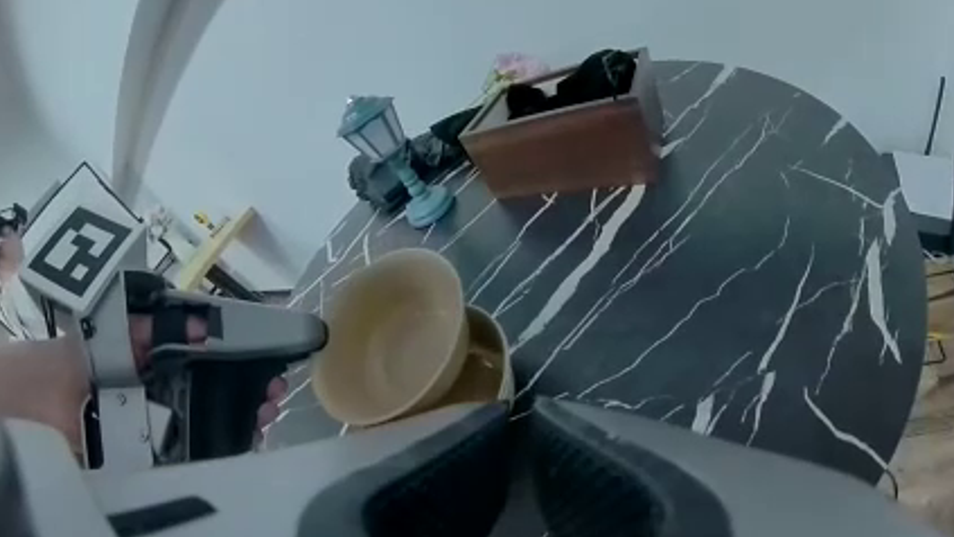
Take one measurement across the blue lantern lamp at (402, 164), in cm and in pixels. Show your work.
Real size ≈ 18.7 cm
Edge pixels: (350, 100), (443, 213)
Size in pixels = √((443 - 350)² + (213 - 100)²) = 146 px
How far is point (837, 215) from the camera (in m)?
0.210
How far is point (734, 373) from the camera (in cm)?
18.0
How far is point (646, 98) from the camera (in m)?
0.300
